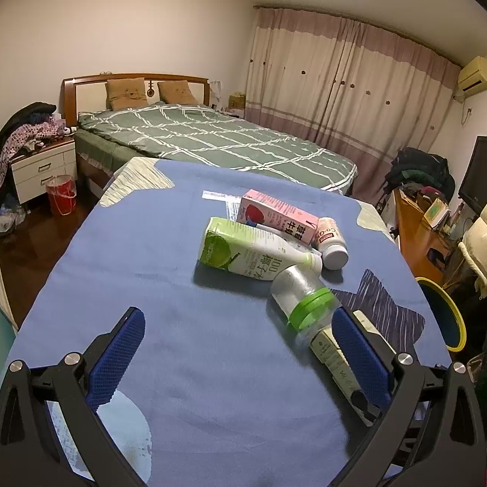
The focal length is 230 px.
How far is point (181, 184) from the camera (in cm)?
44.8
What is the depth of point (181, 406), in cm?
16.0
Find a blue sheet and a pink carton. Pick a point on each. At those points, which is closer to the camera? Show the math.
Blue sheet: at (236, 406), depth: about 17.0 cm
Pink carton: at (259, 206), depth: about 35.1 cm
Compare the depths: 17.0 < 35.1
Answer: blue sheet
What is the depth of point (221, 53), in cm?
239.6
